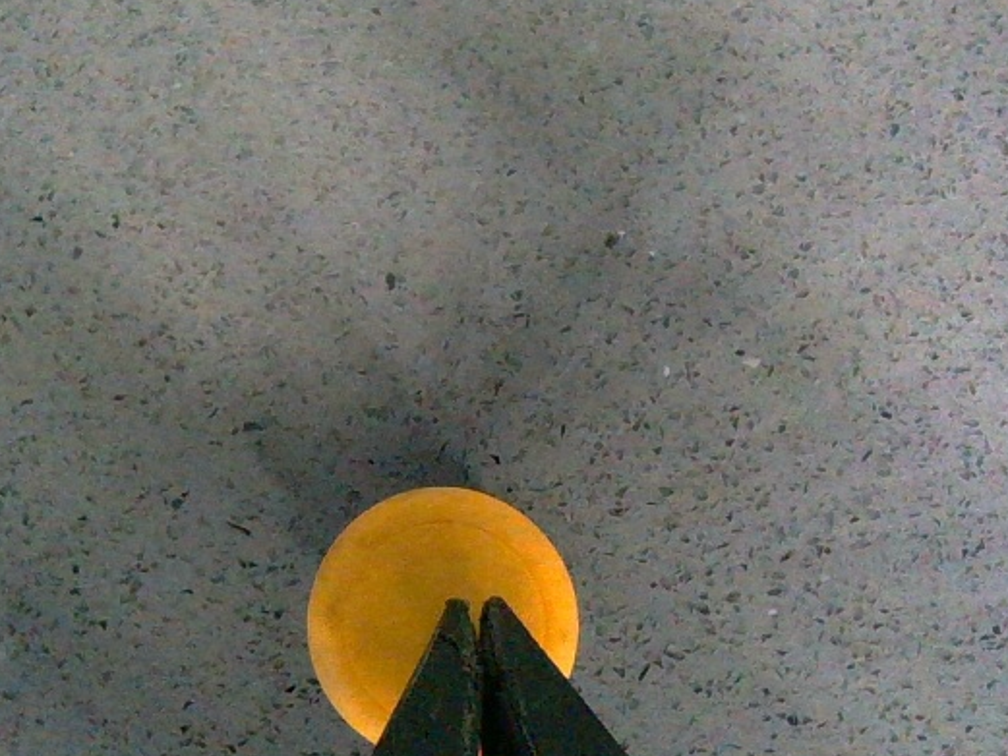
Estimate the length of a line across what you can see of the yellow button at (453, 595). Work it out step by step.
Real size ≈ 3.7 cm
Edges: (310, 644), (559, 559)
Size in the image = √((559 - 310)² + (644 - 559)²) = 263 px
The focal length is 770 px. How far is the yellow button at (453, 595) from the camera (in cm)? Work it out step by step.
Distance from the camera = focal length · real size / size in the image = 770 · 3.7 / 263 = 10.8 cm
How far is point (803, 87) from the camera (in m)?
0.187
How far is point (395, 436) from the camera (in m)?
0.172
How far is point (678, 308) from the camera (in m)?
0.177
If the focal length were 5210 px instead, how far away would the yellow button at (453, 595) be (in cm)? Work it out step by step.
Distance from the camera = focal length · real size / size in the image = 5210 · 3.7 / 263 = 73.3 cm
